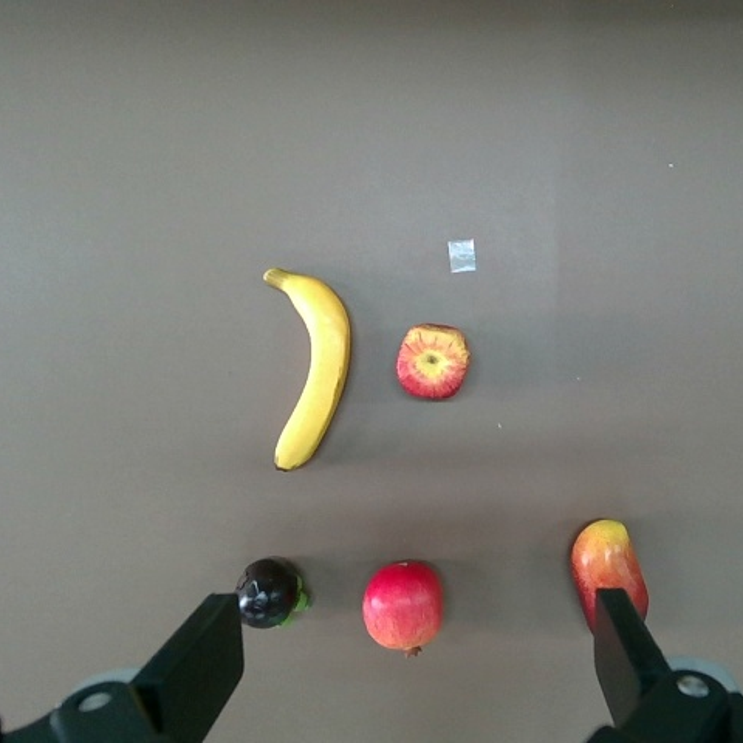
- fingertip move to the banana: left: 11.9 centimetres, up: 9.4 centimetres, forward: 39.7 centimetres
